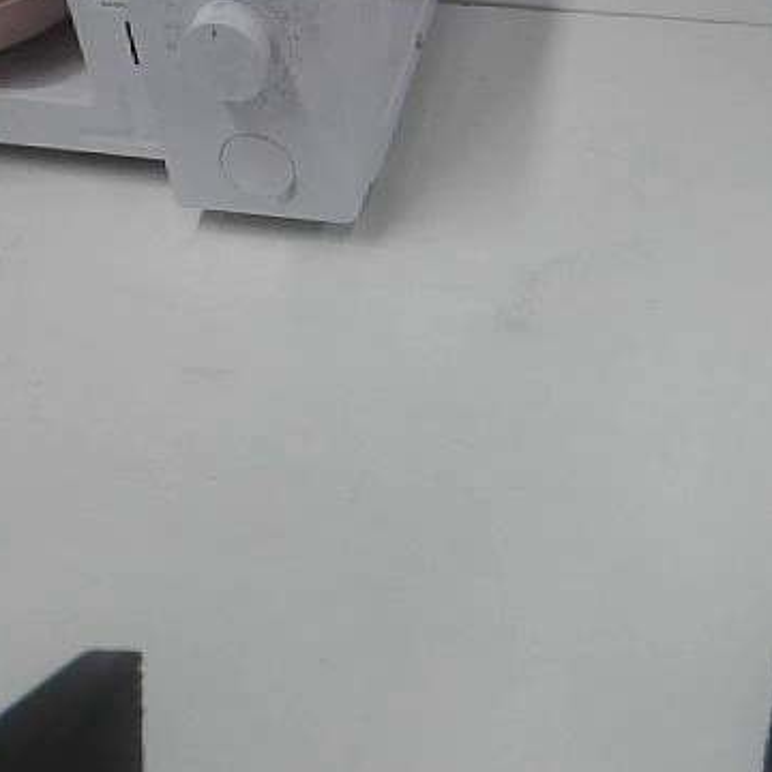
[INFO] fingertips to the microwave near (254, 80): 15.2 in.
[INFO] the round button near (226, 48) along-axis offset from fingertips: 14.5 in.
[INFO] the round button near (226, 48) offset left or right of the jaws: Left by 3.4 in.
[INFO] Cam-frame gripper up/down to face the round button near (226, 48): Up.
